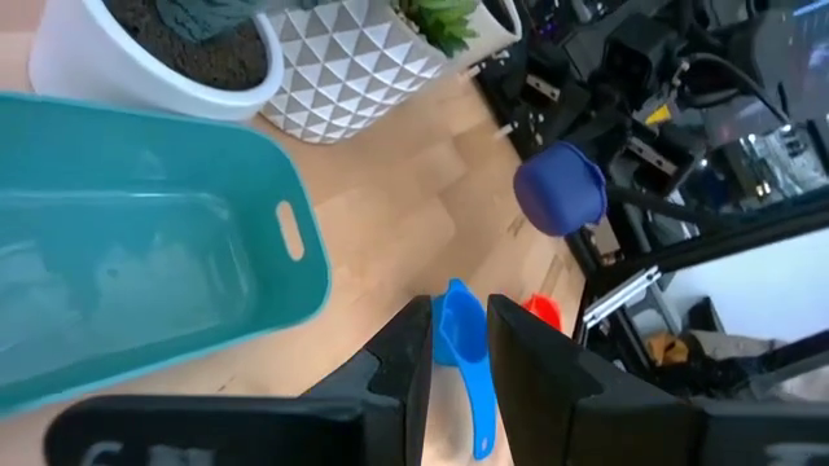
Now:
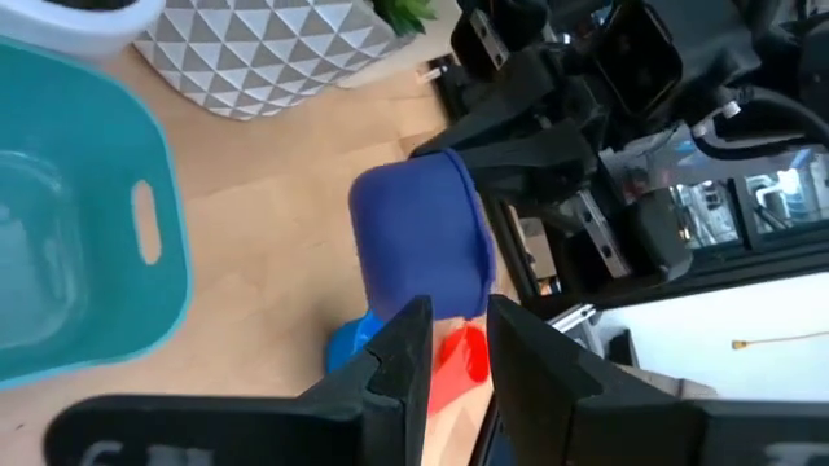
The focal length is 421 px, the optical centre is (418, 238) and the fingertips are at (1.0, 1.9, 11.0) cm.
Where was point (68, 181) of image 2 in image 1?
[232, 209]
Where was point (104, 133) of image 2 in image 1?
[254, 171]
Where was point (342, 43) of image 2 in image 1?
[406, 72]
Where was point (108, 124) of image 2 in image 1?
[257, 164]
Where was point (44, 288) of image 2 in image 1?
[226, 285]
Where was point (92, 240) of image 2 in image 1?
[253, 248]
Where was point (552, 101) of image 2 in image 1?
[593, 102]
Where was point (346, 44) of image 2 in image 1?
[409, 72]
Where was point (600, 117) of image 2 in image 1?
[622, 97]
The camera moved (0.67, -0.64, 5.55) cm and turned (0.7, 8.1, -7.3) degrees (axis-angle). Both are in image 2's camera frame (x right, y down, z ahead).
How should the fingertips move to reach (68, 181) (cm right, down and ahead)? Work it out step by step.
Match in image 1: (232, 209)
Lens distortion: small
Without the rotation = (232, 209) rotated by (-0.7, -8.1, 7.3) degrees = (161, 183)
Disparity in x = 161 - 68 = 93 px
Pixels from centre = 161 - 418 = -257 px
Depth = (focal length * move right - pixels from centre * move ahead) / disparity = (421 * 0.67 - (-257) * 5.55) / 93 = (282.07 - (-1426.35)) / 93 = 1708.42 / 93 = 18.4 cm
Right of the camera: about -15.5 cm
Down from the camera: about -2.5 cm
From the fingertips = (right, down, depth) - fingertips = (-15.5, -2.5, 18.4) - (1.0, 1.9, 11.0) = (-16.5, -4.4, 7.4) cm
Between the fingers? no
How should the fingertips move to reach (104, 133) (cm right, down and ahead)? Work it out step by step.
Match in image 1: (254, 171)
Lens distortion: small
Without the rotation = (254, 171) rotated by (-0.7, -8.1, 7.3) degrees = (192, 146)
Disparity in x = 192 - 104 = 88 px
Pixels from centre = 192 - 418 = -226 px
Depth = (focal length * move right - pixels from centre * move ahead) / disparity = (421 * 0.67 - (-226) * 5.55) / 88 = (282.07 - (-1254.3)) / 88 = 1536.37 / 88 = 17.5 cm
Right of the camera: about -13.3 cm
Down from the camera: about -4.4 cm
From the fingertips = (right, down, depth) - fingertips = (-13.3, -4.4, 17.5) - (1.0, 1.9, 11.0) = (-14.3, -6.3, 6.5) cm
Between the fingers? no
